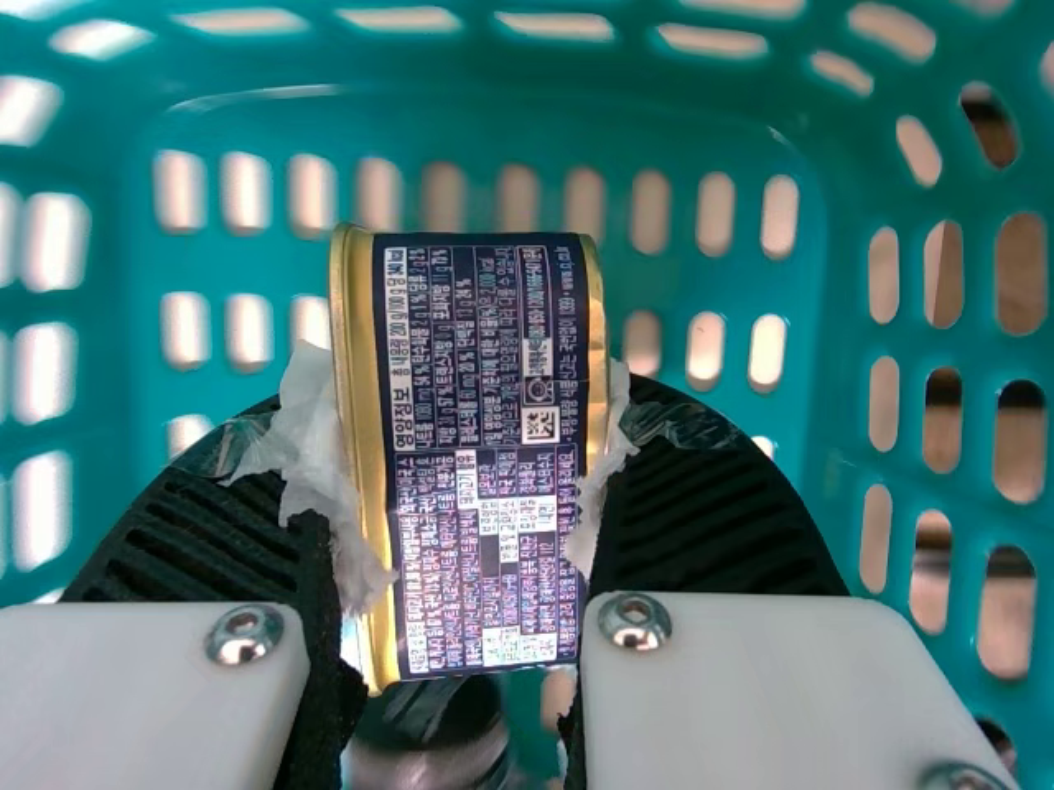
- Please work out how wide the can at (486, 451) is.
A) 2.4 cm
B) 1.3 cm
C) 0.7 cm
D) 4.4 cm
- D)
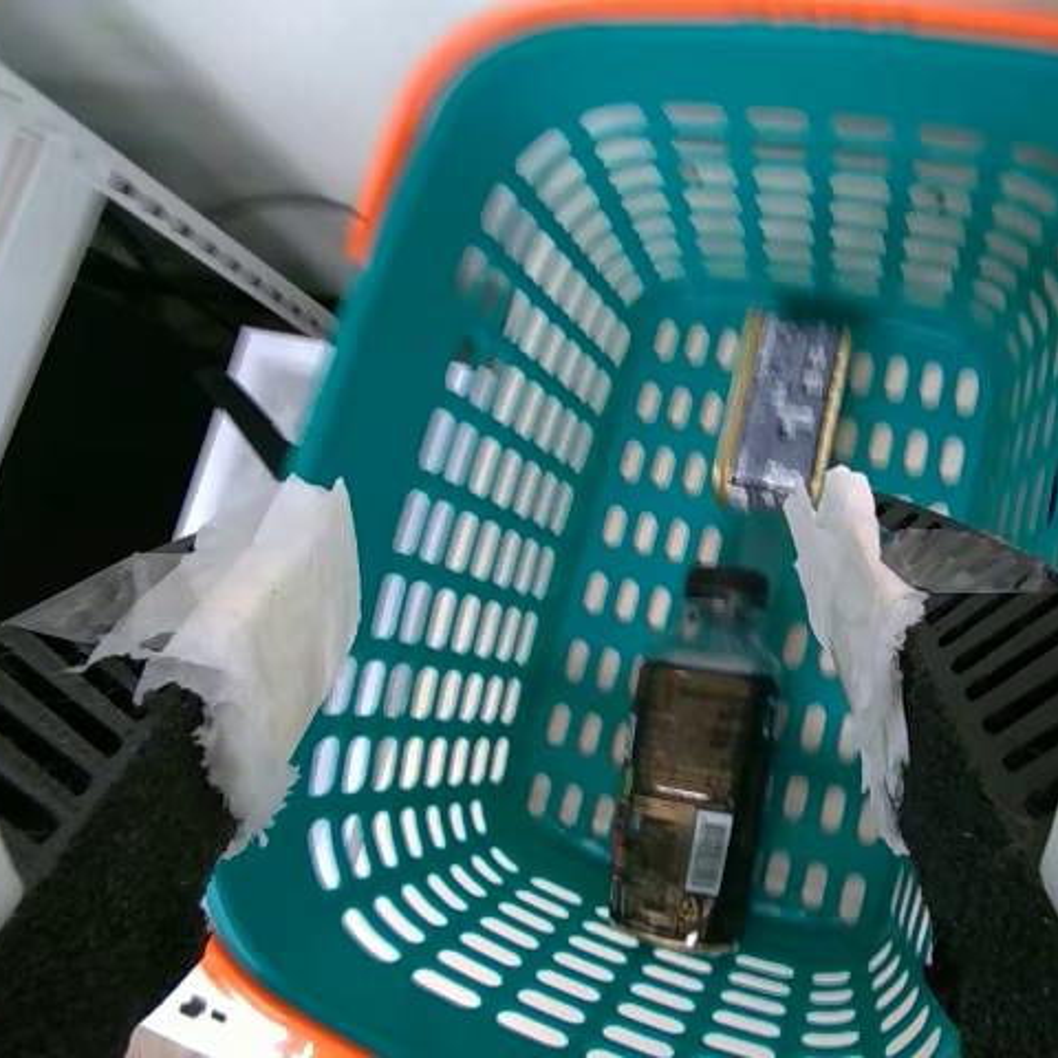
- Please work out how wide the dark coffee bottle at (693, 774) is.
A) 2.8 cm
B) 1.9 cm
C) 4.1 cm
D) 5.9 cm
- D)
